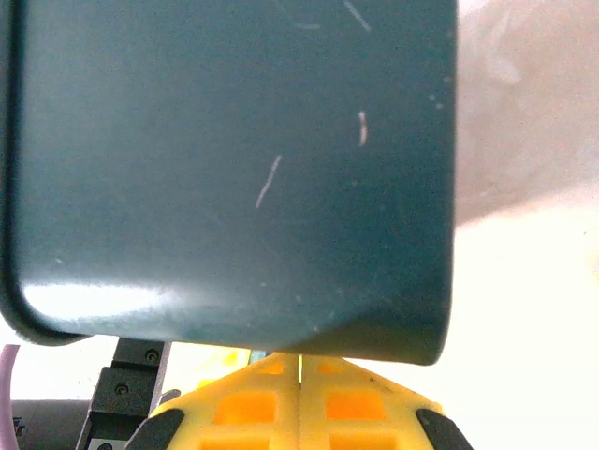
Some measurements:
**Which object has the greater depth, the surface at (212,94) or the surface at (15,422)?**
the surface at (15,422)

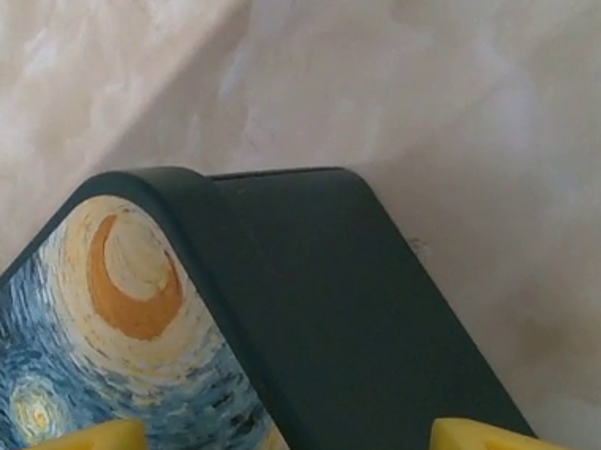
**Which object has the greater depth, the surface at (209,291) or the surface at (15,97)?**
the surface at (15,97)

